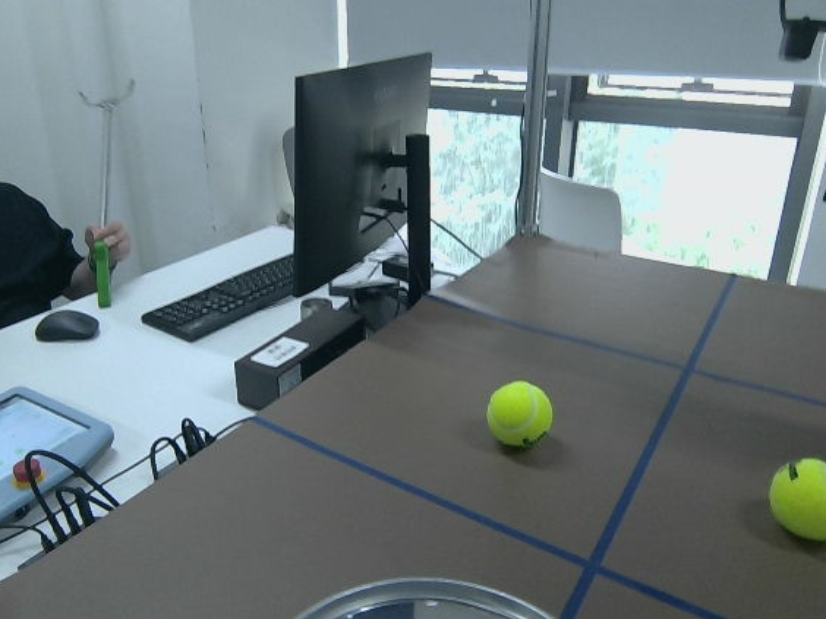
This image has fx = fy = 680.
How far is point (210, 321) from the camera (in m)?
1.179
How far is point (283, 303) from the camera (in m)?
1.265
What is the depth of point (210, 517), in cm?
62.3
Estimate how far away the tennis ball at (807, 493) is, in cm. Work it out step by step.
Actual size ≈ 6.6 cm
Endpoints: (807, 458), (807, 537)
Apparent size = 537 - 458 = 79 px
Depth = focal length * actual size / apparent size = 680 * 6.6 / 79 = 56.8 cm
